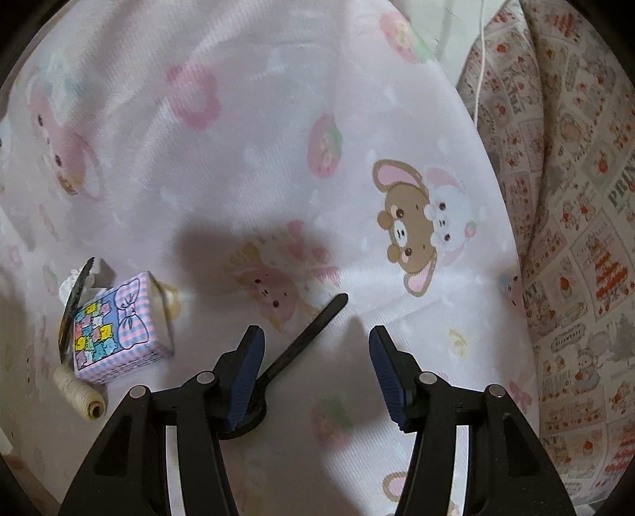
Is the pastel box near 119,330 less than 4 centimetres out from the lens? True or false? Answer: false
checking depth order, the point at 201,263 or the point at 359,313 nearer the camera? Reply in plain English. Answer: Between the point at 201,263 and the point at 359,313, the one that comes first in depth is the point at 201,263.
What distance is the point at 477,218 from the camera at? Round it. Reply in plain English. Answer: The distance from the camera to the point at 477,218 is 14 centimetres.
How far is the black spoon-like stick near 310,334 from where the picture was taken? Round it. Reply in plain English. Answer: The black spoon-like stick near 310,334 appears at a camera distance of 14 centimetres.
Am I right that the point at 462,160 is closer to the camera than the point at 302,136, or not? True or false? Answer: false
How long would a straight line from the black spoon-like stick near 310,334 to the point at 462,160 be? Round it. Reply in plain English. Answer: A string stretched from the black spoon-like stick near 310,334 to the point at 462,160 would measure 14 centimetres.
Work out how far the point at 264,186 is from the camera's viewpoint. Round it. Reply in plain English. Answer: The picture puts the point at 264,186 at a depth of 10 centimetres.
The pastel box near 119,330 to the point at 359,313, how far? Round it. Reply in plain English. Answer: The estimated distance from the point at 359,313 to the pastel box near 119,330 is 15 centimetres.
